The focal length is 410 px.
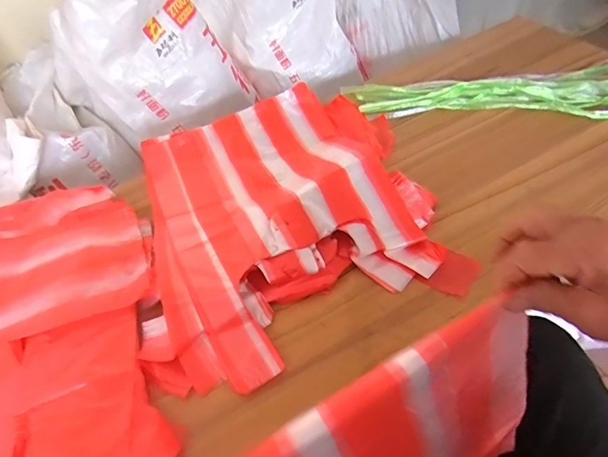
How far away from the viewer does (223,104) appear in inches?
33.70

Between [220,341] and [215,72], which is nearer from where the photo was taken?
[220,341]

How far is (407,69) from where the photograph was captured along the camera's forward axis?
101.2cm

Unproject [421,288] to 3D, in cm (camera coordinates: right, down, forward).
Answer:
(14.7, 7.5, 51.4)

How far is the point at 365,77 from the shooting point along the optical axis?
1.044 m

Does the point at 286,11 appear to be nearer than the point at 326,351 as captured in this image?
No

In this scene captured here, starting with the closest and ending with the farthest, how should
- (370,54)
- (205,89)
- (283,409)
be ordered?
(283,409), (205,89), (370,54)

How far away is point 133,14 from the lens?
2.258ft

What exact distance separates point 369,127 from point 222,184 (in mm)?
271

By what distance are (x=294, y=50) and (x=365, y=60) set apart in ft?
0.662

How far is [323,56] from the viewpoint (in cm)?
93.2

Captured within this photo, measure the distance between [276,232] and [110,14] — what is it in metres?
0.477

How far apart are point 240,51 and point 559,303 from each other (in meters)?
0.846

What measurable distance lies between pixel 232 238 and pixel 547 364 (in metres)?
0.392

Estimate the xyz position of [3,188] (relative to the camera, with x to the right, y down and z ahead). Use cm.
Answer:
(-53.3, -7.0, 71.1)

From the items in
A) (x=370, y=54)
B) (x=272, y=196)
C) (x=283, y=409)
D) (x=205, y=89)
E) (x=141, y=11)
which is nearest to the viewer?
(x=283, y=409)

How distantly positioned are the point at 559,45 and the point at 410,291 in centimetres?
62.6

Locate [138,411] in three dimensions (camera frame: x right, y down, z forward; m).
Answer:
(-0.171, 0.189, 0.411)

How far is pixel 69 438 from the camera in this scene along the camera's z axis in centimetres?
38.6

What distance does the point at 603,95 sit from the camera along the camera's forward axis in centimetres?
69.7

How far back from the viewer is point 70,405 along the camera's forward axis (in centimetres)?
40.7

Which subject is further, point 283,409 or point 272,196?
point 272,196

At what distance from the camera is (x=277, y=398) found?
446 millimetres
